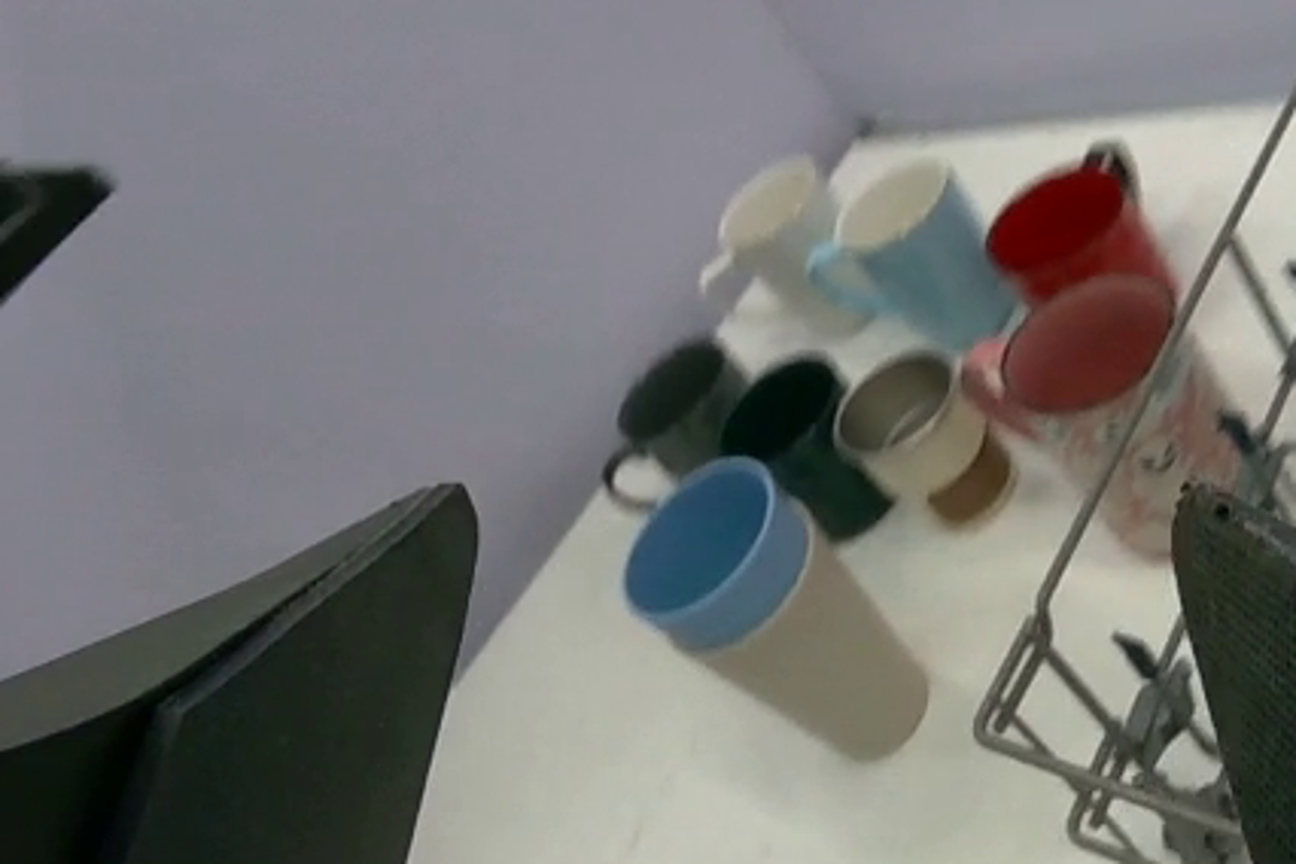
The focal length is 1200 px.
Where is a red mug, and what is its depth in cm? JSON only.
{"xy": [1069, 378], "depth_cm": 53.8}
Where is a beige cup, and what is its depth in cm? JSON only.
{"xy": [920, 439], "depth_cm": 62.9}
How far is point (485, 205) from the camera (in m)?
0.907
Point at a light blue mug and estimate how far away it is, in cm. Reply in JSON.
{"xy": [908, 250], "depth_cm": 72.2}
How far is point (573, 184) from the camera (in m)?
0.953
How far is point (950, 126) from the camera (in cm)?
105.1
